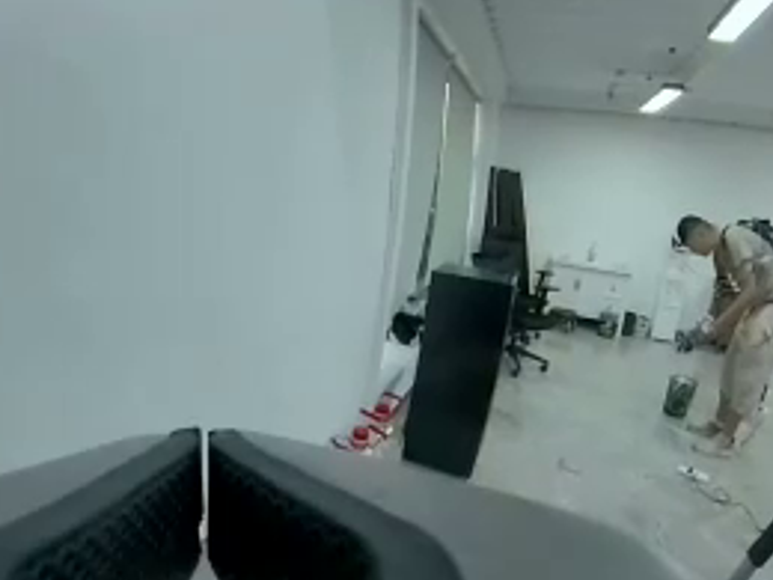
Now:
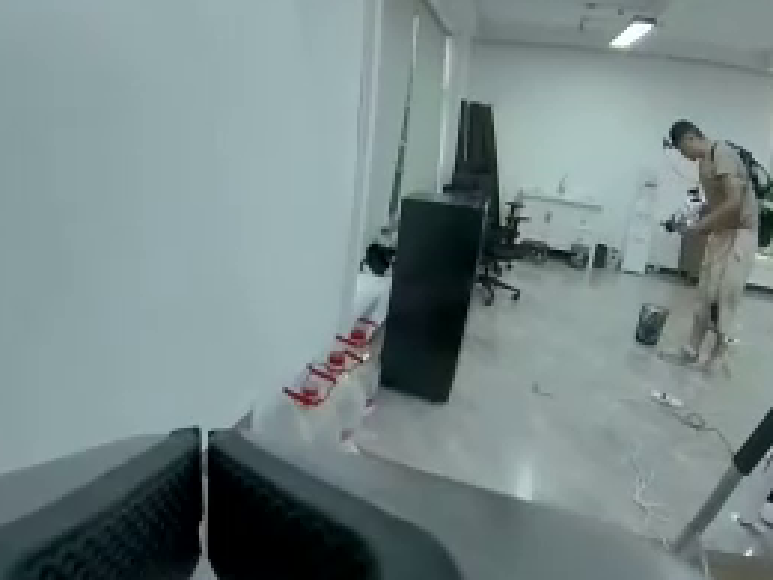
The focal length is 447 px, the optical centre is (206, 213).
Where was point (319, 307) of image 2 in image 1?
[345, 379]
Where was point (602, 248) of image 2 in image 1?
[631, 316]
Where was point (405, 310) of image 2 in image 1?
[431, 381]
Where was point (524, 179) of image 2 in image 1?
[553, 247]
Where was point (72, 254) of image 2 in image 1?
[112, 333]
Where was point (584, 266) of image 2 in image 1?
[613, 334]
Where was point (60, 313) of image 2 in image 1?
[97, 389]
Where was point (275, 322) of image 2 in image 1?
[301, 396]
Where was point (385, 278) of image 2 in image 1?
[411, 347]
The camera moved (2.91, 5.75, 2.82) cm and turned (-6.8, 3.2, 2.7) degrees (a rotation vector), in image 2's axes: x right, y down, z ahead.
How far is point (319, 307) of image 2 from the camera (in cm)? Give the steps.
Same point in image 1: (345, 379)
Lens distortion: too large to triangulate
Depth by eye ≈ 179.2 cm
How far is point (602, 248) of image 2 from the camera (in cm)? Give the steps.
Same point in image 1: (631, 316)
Lens distortion: too large to triangulate
Depth by eye ≈ 414.8 cm
